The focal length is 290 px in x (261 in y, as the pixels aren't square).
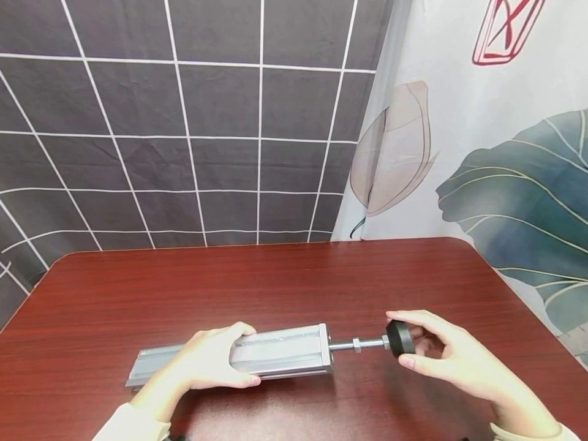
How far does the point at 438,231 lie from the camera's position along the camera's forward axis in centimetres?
74.3

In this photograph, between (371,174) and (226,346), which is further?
(371,174)

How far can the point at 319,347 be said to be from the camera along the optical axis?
0.379m

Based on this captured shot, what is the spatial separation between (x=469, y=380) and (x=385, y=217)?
1.373 ft

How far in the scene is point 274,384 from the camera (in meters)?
0.457

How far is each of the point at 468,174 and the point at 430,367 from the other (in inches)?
18.56

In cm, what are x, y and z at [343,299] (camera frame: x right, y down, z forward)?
(9.9, 17.6, 58.2)

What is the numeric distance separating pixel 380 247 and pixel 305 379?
0.394m

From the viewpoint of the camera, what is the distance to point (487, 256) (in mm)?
688

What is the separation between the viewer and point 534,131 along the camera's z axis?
55.9cm

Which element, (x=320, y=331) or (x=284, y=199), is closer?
(x=320, y=331)

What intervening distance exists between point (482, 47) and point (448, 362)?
1.638ft

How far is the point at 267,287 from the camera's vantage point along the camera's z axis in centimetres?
60.2

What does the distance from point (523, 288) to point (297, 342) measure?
500 millimetres

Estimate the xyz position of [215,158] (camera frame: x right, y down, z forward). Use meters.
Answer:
(-0.148, -0.129, 0.530)

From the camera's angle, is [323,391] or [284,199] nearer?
[323,391]

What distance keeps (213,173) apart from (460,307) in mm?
566

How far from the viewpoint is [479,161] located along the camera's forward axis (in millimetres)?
616

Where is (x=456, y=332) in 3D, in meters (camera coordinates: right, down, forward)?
(0.185, 0.142, 0.342)

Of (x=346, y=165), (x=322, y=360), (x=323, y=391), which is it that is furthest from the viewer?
(x=346, y=165)

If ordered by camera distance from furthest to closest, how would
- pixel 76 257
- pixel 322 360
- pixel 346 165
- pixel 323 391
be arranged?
pixel 76 257 > pixel 346 165 > pixel 323 391 > pixel 322 360

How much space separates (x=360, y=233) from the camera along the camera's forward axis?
2.353ft

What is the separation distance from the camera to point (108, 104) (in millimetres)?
435
